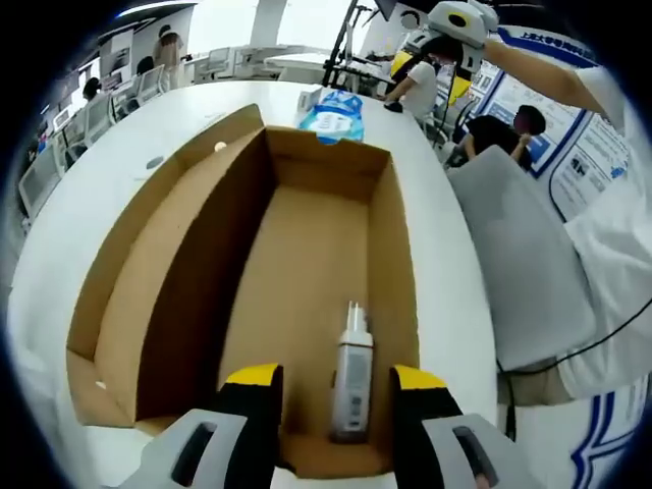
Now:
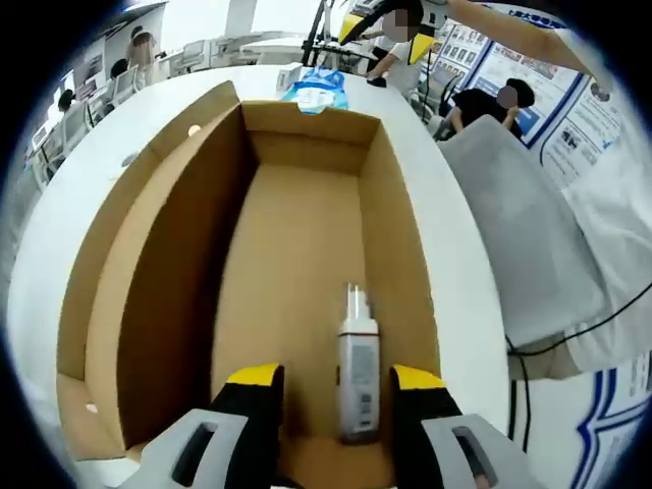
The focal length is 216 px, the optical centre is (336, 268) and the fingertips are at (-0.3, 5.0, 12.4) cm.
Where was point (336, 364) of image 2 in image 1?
[333, 369]
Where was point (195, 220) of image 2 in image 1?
[219, 232]
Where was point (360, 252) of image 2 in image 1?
[363, 273]
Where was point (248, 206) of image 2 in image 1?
[265, 223]
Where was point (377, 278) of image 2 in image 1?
[375, 298]
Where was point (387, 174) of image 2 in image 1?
[392, 206]
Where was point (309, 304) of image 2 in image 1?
[314, 315]
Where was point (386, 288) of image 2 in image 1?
[382, 307]
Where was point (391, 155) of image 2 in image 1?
[397, 189]
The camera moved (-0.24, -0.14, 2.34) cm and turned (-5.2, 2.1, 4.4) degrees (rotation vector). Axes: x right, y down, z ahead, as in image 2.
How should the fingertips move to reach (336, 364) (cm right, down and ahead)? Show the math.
Same point in image 1: (333, 369)
Lens distortion: too large to triangulate
Depth ≈ 15.9 cm
Right of the camera ≈ 0.0 cm
Down from the camera ≈ 7.6 cm
Offset = (right, down, depth) - fingertips = (0.0, 7.6, 15.9) - (-0.3, 5.0, 12.4) = (0.3, 2.6, 3.5) cm
If I closed now, would that point be between the fingertips? no
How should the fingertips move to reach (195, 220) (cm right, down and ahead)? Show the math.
Same point in image 1: (219, 232)
Lens distortion: too large to triangulate
Depth ≈ 13.1 cm
Right of the camera ≈ -10.4 cm
Down from the camera ≈ -3.5 cm
Offset = (right, down, depth) - fingertips = (-10.4, -3.5, 13.1) - (-0.3, 5.0, 12.4) = (-10.1, -8.5, 0.7) cm
If I closed now, would that point be between the fingertips? no
